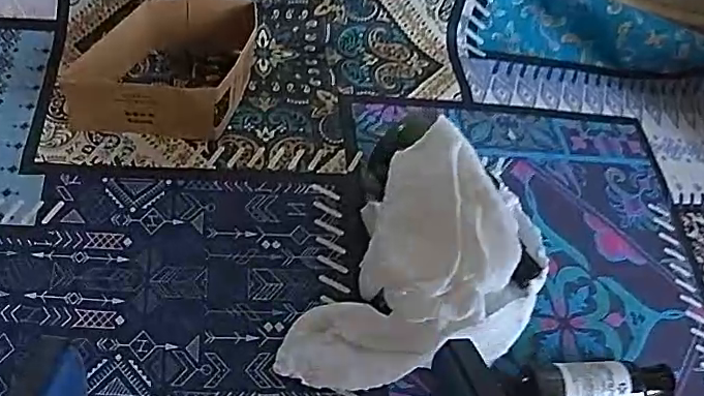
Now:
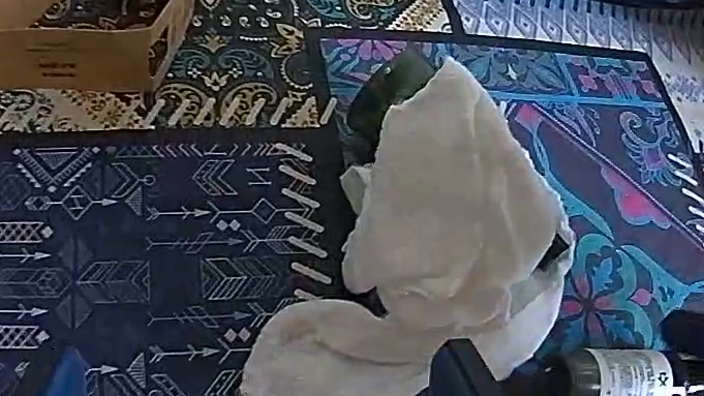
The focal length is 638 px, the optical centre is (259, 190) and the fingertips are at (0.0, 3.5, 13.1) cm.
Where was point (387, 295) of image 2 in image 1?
[391, 297]
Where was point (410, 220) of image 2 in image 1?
[405, 236]
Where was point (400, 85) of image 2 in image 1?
[407, 138]
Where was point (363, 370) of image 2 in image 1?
[369, 357]
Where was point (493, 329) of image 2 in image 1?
[469, 325]
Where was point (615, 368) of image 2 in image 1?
[579, 380]
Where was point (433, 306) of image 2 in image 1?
[423, 304]
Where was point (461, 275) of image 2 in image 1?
[445, 281]
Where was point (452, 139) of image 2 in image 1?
[438, 174]
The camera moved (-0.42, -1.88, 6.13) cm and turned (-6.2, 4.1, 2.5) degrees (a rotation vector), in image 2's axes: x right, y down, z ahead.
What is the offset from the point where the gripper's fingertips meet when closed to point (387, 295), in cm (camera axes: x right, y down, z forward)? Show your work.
In image 1: (391, 297)
Lens distortion: small
Without the rotation = (391, 297) rotated by (6.2, -4.1, -2.5) degrees = (346, 221)
Disparity in y = 221 - 295 = -74 px
Pixels from centre = 221 - 190 = 31 px
Depth = (focal length · move down - pixels from centre · move ahead) / disparity = (638 · (-1.88) - 31 · 6.13) / (-74) = (-1199.44 - 190.03) / (-74) = -1389.47 / (-74) = 18.8 cm
Right of the camera ≈ 3.9 cm
Down from the camera ≈ 3.2 cm
From the fingertips = (right, down, depth) - fingertips = (3.9, 3.2, 18.8) - (0.0, 3.5, 13.1) = (3.9, -0.3, 5.7) cm
Between the fingers? no
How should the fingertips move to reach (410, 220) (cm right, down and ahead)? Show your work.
In image 1: (405, 236)
Lens distortion: small
Without the rotation = (405, 236) rotated by (6.2, -4.1, -2.5) degrees = (358, 161)
Disparity in y = 161 - 220 = -59 px
Pixels from centre = 161 - 190 = -29 px
Depth = (focal length · move down - pixels from centre · move ahead) / disparity = (638 · (-1.88) - (-29) · 6.13) / (-59) = (-1199.44 - (-177.77)) / (-59) = -1021.67 / (-59) = 17.3 cm
Right of the camera = (x - centre x) · depth / focal length = (410 - 259) · 17.3 / 638 = 4.1 cm
Down from the camera = (y - centre y) · depth / focal length = (220 - 190) · 17.3 / 638 = 0.8 cm
From the fingertips = (right, down, depth) - fingertips = (4.1, 0.8, 17.3) - (0.0, 3.5, 13.1) = (4.1, -2.7, 4.2) cm
Between the fingers? no
